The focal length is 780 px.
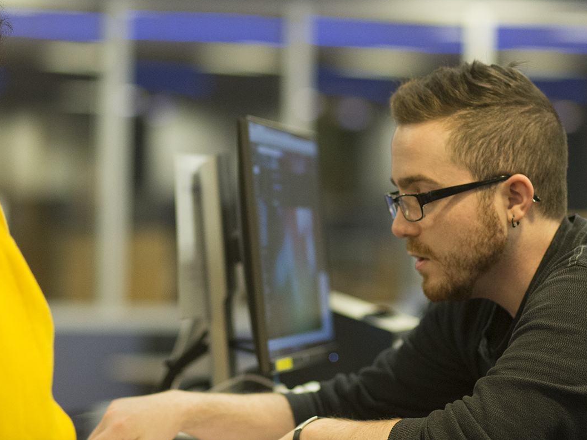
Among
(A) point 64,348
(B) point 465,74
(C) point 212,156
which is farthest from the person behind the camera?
(A) point 64,348

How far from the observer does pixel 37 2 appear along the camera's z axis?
4.97 m

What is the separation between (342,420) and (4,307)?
2.00ft

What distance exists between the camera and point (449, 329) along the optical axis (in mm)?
1424

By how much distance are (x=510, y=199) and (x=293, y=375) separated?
0.95m

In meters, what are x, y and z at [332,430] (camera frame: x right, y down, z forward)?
(0.06, 0.31, 1.14)

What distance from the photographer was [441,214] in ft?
4.18

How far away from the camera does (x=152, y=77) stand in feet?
16.9

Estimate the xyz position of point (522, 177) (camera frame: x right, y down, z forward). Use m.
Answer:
(0.36, -0.07, 1.25)

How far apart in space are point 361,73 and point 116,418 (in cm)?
440

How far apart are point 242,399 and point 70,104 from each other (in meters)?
4.16

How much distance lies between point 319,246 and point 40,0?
377 cm

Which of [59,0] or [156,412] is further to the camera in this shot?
[59,0]

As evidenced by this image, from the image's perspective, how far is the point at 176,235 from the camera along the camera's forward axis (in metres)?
1.66

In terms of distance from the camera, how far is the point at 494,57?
5.19m

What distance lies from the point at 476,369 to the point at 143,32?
13.6ft

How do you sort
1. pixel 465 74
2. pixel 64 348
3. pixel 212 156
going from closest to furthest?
pixel 465 74, pixel 212 156, pixel 64 348

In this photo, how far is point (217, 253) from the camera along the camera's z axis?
5.32ft

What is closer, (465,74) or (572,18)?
(465,74)

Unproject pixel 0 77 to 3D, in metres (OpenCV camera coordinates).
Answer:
(-1.98, -0.96, 5.19)

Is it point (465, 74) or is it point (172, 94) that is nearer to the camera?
point (465, 74)

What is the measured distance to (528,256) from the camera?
1285 mm

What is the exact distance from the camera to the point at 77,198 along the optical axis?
513cm
